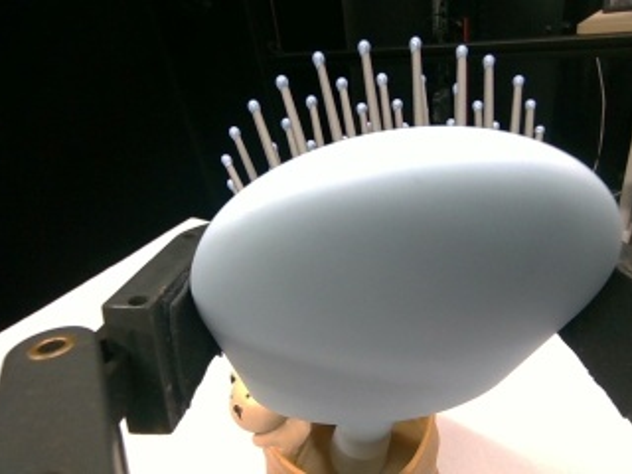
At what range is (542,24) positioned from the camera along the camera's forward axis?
1.30m

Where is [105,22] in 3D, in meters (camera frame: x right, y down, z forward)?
(-0.504, -0.518, 1.080)

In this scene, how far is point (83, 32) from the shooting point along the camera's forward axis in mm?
1048

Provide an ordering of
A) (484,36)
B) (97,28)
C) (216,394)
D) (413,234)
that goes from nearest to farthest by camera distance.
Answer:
(413,234) → (216,394) → (97,28) → (484,36)

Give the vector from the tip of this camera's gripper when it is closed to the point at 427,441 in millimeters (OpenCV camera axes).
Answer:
(24, 73, 52)

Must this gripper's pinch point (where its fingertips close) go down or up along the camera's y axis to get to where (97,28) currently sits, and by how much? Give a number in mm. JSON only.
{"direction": "up", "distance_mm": 505}

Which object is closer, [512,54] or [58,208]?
[512,54]

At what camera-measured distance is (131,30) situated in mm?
1133

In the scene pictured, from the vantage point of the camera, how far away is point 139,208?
125.7 cm

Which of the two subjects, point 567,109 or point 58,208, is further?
point 567,109

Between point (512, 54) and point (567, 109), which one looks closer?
point (512, 54)

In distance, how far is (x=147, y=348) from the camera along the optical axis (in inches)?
2.83

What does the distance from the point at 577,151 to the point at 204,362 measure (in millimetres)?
1618

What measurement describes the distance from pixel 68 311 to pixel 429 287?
1.517ft

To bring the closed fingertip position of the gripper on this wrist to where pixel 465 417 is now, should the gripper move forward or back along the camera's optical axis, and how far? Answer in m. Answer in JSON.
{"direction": "forward", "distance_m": 0.139}

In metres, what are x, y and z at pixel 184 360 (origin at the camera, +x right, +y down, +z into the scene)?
(-0.023, 0.022, 0.079)

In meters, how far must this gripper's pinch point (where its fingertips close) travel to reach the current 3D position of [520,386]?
0.20

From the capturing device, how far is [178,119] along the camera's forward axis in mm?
1295

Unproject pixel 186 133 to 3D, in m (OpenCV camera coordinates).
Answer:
(-0.382, -0.310, 1.322)

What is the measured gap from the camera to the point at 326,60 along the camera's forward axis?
1.23m

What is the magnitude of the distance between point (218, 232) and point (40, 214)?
1167 mm

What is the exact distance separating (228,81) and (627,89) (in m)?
1.26

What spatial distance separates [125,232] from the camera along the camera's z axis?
4.067ft

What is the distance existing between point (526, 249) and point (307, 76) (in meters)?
1.41

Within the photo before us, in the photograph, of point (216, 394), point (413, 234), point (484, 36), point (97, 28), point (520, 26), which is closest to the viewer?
point (413, 234)

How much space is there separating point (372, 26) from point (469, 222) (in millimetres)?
1456

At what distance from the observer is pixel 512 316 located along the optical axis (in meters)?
0.07
